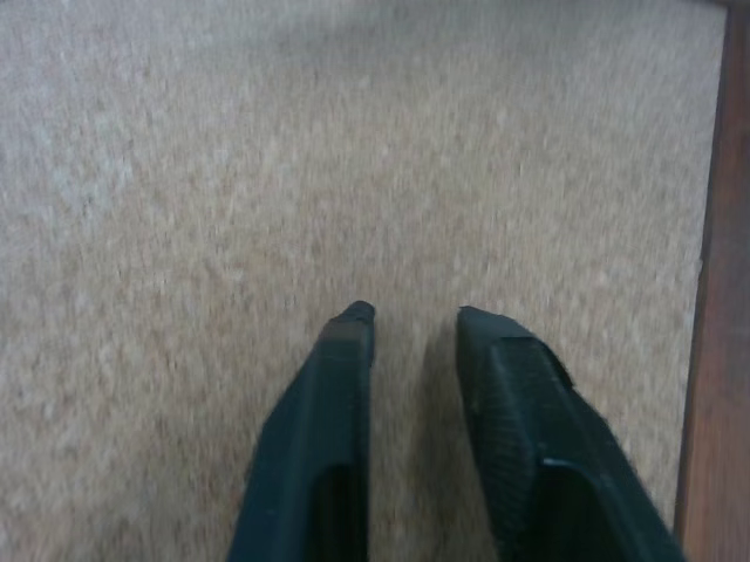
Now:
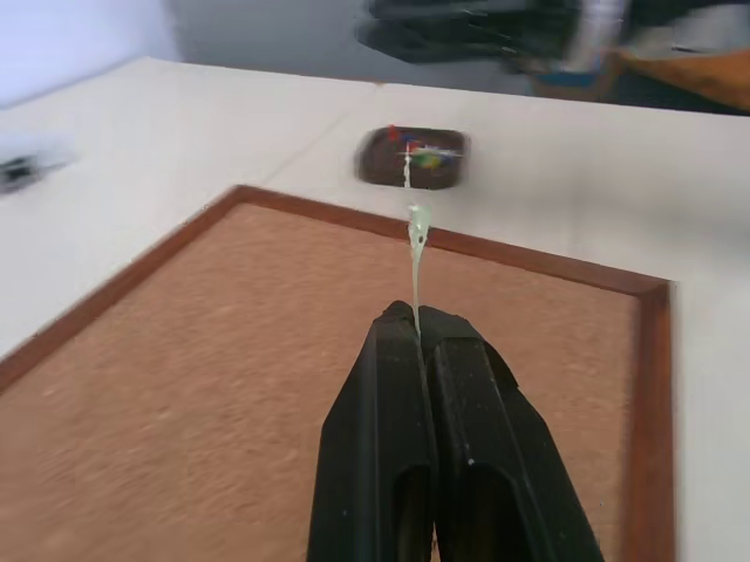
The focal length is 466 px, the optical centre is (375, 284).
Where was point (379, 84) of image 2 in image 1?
out of view
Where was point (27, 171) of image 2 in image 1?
out of view
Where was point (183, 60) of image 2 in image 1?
out of view
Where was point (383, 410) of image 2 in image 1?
on the gripper
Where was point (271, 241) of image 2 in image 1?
out of view
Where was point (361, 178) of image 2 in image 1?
out of view
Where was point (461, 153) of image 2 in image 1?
out of view
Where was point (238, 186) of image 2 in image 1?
out of view
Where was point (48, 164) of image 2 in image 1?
out of view
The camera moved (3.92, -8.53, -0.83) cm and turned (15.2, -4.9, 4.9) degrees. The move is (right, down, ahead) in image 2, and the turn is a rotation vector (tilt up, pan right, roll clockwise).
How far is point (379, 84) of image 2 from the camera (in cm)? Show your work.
In image 1: out of view, so can't triangulate
Estimated depth ≈ 59.0 cm
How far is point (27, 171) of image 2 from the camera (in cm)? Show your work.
In image 1: out of view, so can't triangulate
Estimated depth ≈ 42.2 cm
